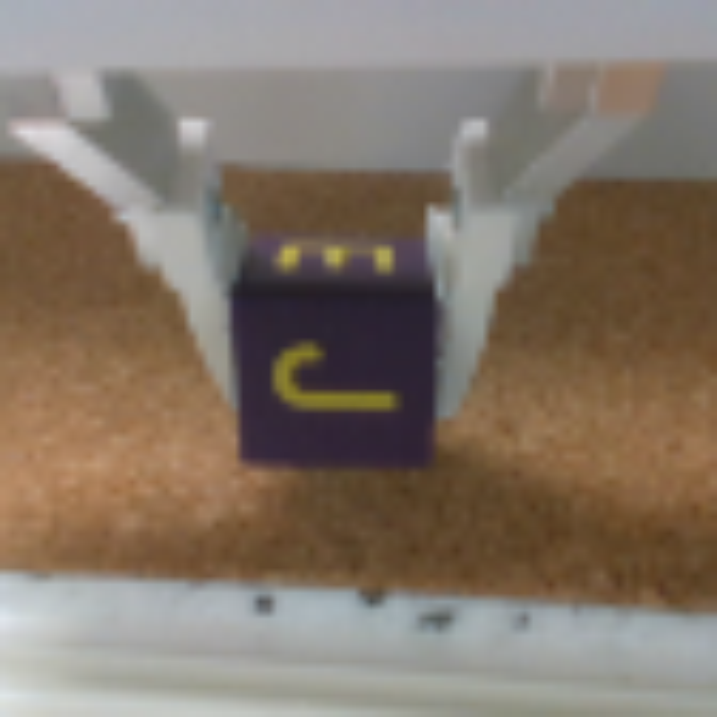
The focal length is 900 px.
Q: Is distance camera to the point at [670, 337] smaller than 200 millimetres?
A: No
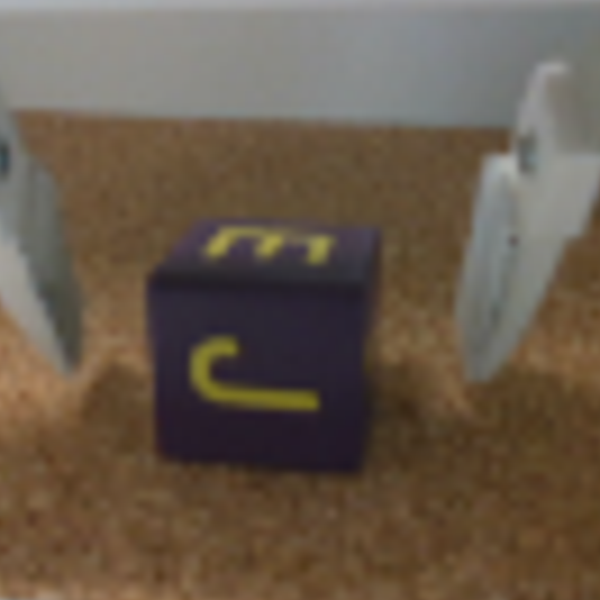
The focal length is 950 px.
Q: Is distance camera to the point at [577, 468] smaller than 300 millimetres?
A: Yes
